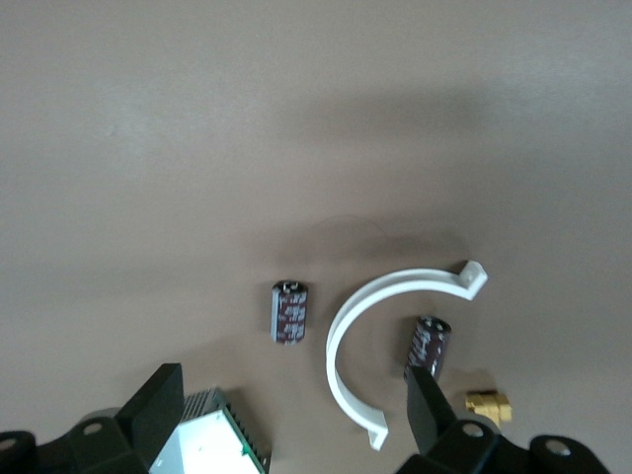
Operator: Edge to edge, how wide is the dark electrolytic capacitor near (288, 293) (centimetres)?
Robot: Roughly 2.8 cm.
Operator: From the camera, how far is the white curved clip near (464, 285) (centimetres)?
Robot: Roughly 31.7 cm.
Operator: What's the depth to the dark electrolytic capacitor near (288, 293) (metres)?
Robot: Roughly 0.309 m.
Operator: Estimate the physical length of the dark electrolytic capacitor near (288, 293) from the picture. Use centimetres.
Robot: Roughly 5.2 cm.
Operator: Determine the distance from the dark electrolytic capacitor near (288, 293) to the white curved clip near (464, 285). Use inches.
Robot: Roughly 5.7 in.
